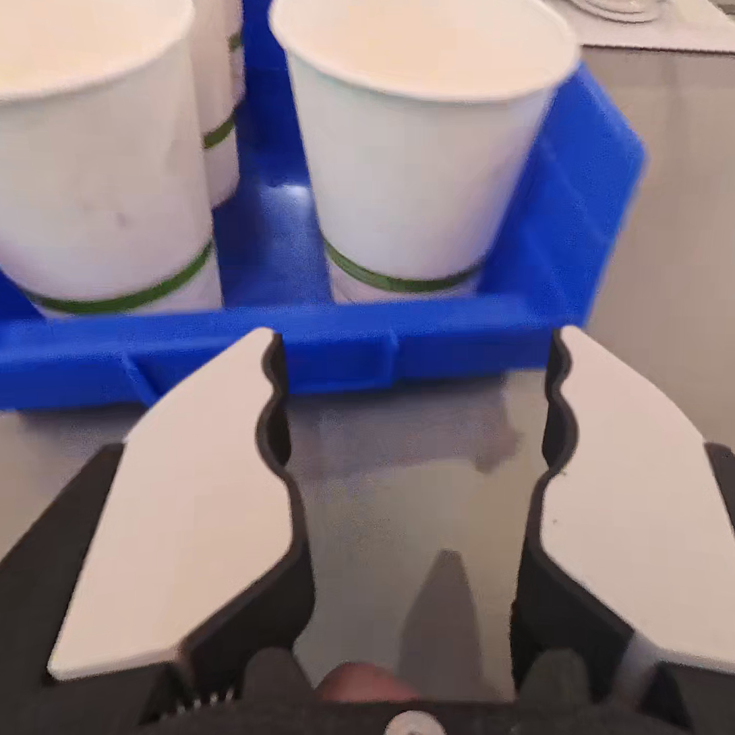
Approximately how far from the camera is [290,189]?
0.289 meters

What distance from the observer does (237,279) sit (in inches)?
9.74

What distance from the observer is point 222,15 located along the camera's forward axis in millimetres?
225

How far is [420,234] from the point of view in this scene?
0.586 ft

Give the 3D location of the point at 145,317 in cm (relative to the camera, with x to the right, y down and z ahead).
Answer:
(-6.4, -1.5, 17.0)

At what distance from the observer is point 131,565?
0.073 metres

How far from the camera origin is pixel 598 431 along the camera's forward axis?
0.088 meters

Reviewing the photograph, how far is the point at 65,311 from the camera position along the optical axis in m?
0.189

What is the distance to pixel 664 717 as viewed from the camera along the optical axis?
0.057m

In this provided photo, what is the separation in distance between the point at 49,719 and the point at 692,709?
6.5 cm

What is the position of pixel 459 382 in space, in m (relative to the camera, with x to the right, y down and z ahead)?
(0.039, 0.005, 0.216)

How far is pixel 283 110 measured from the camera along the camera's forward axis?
13.23 inches

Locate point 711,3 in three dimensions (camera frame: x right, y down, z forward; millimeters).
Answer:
(335, -354, 492)
